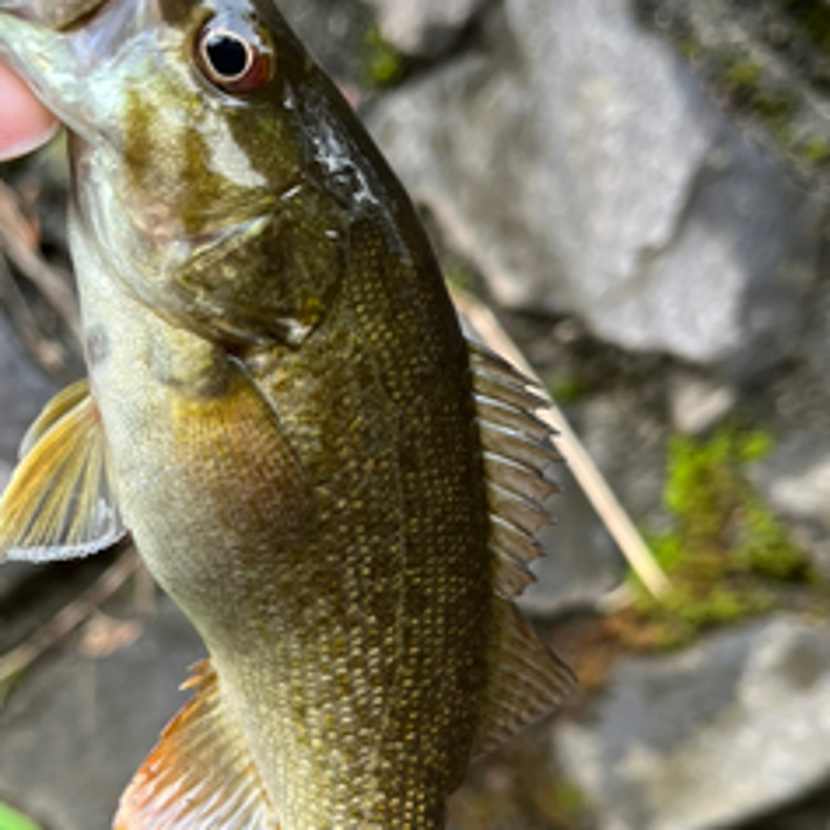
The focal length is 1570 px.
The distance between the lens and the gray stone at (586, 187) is 0.257 meters.
